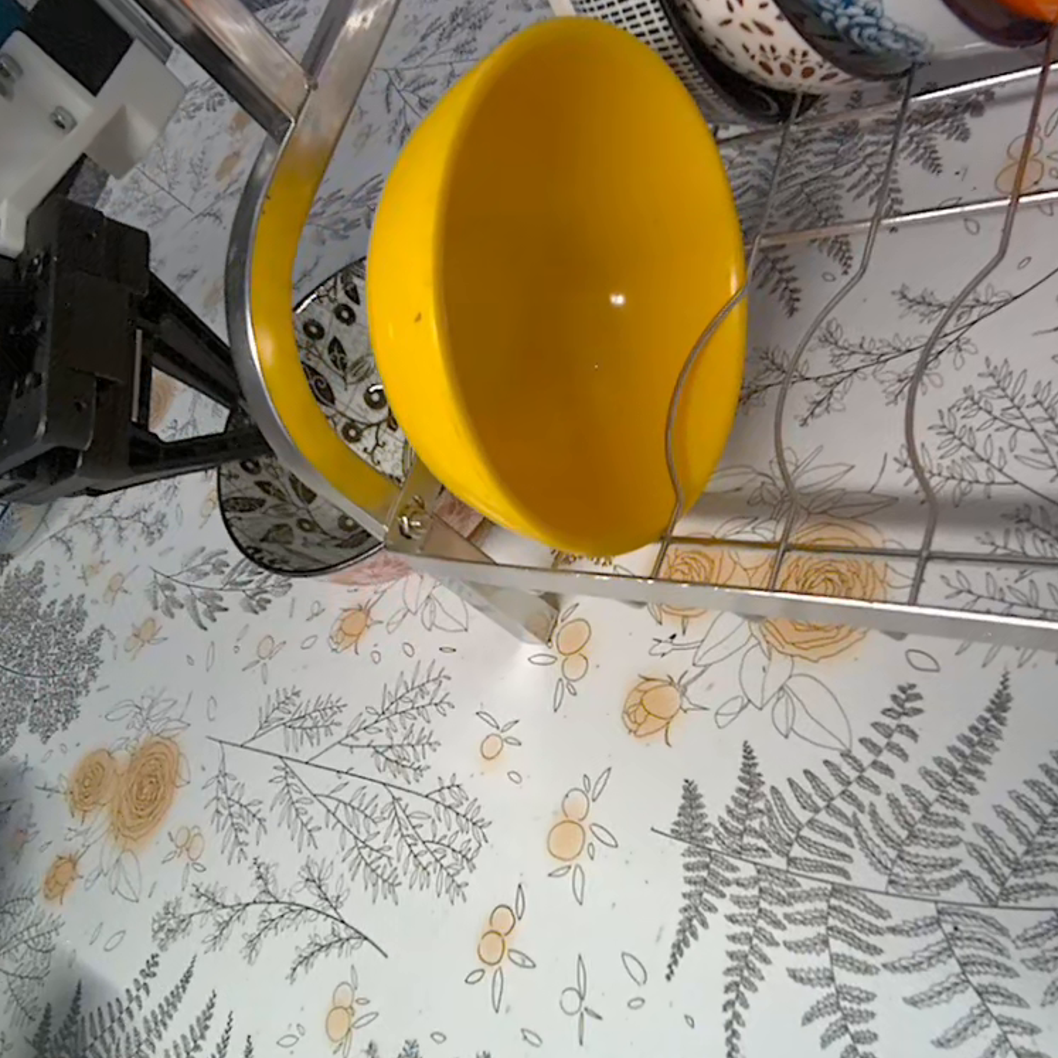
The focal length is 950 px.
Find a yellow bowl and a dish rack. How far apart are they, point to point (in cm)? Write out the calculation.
Yellow bowl: pixel (551, 245), depth ≈ 23.2 cm
Dish rack: pixel (986, 476), depth ≈ 25.0 cm
Difference in the image plane ≈ 12.5 cm
Depth difference = 25.0 - 23.2 = 1.8 cm
Straight-line distance = √(difference in the image plane² + depth difference²) = √(12.5² + 1.8²) = 12.6 cm
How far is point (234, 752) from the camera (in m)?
0.378
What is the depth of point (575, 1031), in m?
0.257
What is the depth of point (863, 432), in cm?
27.6
